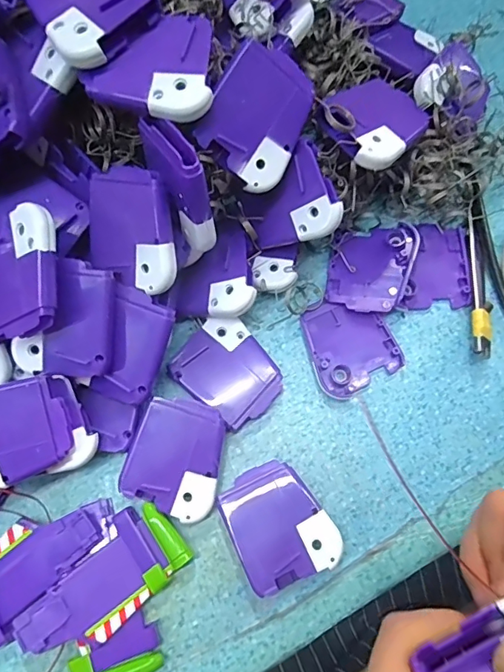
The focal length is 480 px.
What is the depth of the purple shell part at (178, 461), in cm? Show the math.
Edge pixels: (205, 405), (161, 511)
Actual size ≈ 6.4 cm
Size in the image = sqrt((205 - 161)^2 + (511 - 405)^2) = 115 px
Distance = focal length * actual size / size in the image = 480 * 6.4 / 115 = 26.7 cm
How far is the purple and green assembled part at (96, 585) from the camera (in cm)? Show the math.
Edge pixels: (0, 557), (192, 557)
Actual size ≈ 10.1 cm
Size in the image = 192 - 0 = 192 px
Distance = focal length * actual size / size in the image = 480 * 10.1 / 192 = 25.2 cm
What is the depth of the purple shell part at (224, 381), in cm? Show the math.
Edge pixels: (191, 336), (270, 406)
Actual size ≈ 6.3 cm
Size in the image = sqrt((270 - 191)^2 + (406 - 336)^2) = 106 px
Distance = focal length * actual size / size in the image = 480 * 6.3 / 106 = 28.5 cm
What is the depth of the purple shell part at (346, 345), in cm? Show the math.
Edge pixels: (323, 302), (368, 384)
Actual size ≈ 5.8 cm
Size in the image = sqrt((368 - 323)^2 + (384 - 302)^2) = 94 px
Distance = focal length * actual size / size in the image = 480 * 5.8 / 94 = 29.6 cm
